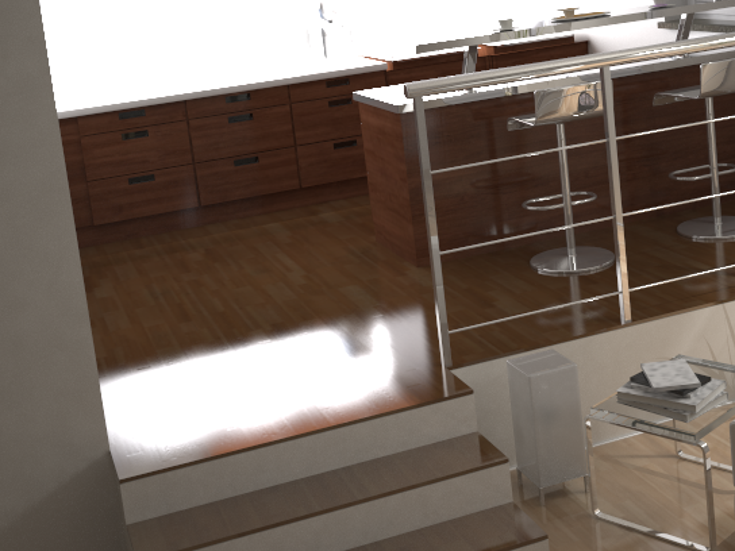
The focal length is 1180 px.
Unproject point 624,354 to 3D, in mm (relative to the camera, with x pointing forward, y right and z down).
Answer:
(4615, 994, 300)

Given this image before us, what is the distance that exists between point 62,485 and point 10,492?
16 centimetres

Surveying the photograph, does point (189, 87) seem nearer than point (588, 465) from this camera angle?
No

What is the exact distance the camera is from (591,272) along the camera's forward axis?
5262 millimetres

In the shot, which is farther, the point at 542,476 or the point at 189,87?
the point at 189,87

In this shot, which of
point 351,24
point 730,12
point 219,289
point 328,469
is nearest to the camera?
point 328,469

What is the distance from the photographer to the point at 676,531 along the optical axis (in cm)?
399

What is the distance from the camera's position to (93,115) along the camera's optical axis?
6671mm

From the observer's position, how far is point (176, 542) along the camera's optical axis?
3.72m

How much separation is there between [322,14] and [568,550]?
436cm

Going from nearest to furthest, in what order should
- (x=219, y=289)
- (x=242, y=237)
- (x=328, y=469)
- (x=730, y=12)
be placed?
(x=328, y=469) < (x=219, y=289) < (x=730, y=12) < (x=242, y=237)

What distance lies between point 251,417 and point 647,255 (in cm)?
215

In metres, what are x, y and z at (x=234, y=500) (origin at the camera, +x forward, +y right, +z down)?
(3.93, -0.42, 0.71)

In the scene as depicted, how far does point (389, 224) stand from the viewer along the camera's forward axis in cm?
594

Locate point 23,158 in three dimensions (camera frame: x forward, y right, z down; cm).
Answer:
(374, -108, -37)

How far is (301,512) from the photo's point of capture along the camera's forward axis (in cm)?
379

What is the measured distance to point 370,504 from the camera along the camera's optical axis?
3.84 metres

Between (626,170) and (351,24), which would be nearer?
(626,170)

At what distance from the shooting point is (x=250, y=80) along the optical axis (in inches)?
277

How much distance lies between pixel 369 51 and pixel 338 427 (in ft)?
13.8

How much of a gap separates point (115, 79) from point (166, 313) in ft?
7.82

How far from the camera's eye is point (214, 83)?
7.11 metres

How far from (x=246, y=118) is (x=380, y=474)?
3462mm
